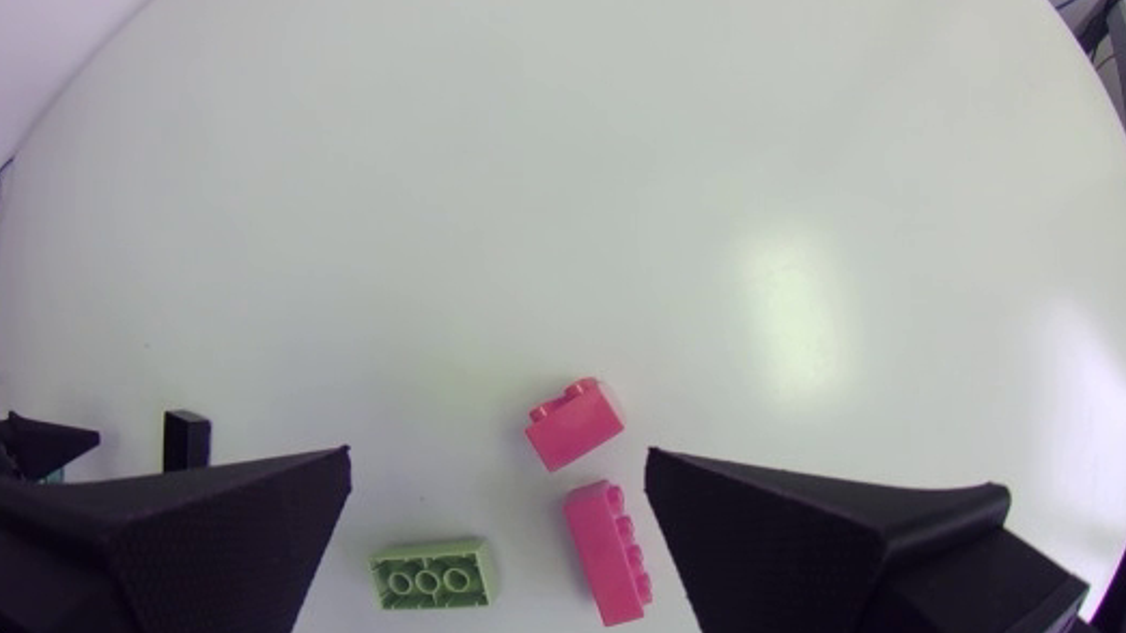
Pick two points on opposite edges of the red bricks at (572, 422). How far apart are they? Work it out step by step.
Actual span ≈ 3.1 cm
Opposite edges: (534, 447), (607, 401)
Span in pixels = √((607 - 534)² + (447 - 401)²) = 86 px
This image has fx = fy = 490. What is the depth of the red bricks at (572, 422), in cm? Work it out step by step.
Depth = focal length × actual span / span in pixels = 490 × 3.1 / 86 = 17.7 cm
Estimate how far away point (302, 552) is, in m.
0.087
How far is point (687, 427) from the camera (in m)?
0.217
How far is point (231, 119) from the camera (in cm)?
31.2
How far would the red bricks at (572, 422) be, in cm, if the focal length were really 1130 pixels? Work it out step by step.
Depth = focal length × actual span / span in pixels = 1130 × 3.1 / 86 = 40.7 cm
